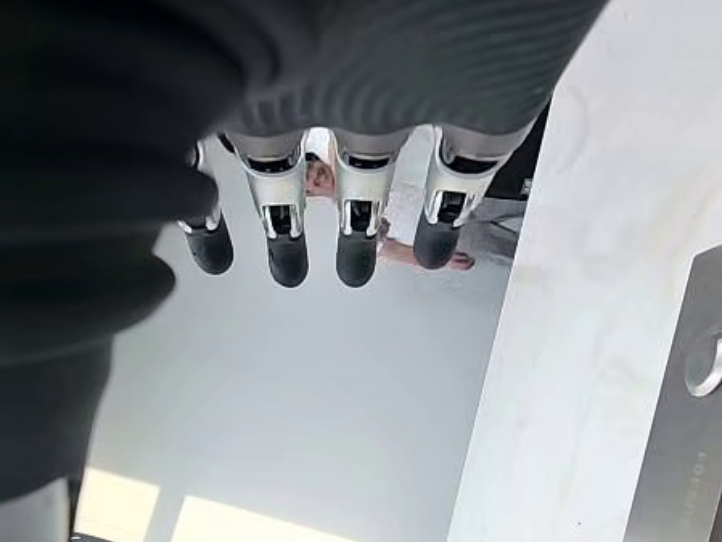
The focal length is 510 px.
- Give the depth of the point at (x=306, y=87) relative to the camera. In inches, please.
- Roughly 3.2 inches
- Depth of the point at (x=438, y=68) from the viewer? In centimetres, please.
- Roughly 8.3 centimetres
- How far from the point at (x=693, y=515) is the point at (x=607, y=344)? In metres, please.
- Roughly 0.228 metres
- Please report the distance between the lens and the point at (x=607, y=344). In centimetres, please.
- Roughly 49.7 centimetres
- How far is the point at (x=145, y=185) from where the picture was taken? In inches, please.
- Roughly 2.4 inches
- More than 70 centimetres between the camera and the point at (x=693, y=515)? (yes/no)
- No
